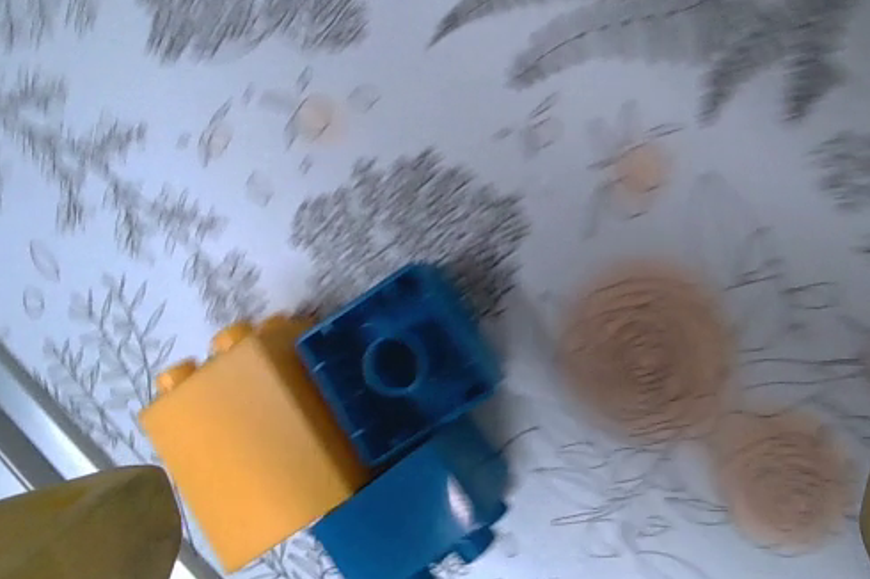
> distance left right from fingers to the yellow-orange brick at (251, 436)? Round it.
5 cm left.
> What's the sideways correction so the jaws line up with the rail at (13, 389)? Round it.
13 cm left.
> If we only count the gripper's forward direction, how far is the yellow-orange brick at (251, 436) from the fingertips? Round it.
Approx. 4 cm.
> Tell me how much farther the gripper must advance to line up with the rail at (13, 389). Round it.
Approx. 8 cm.
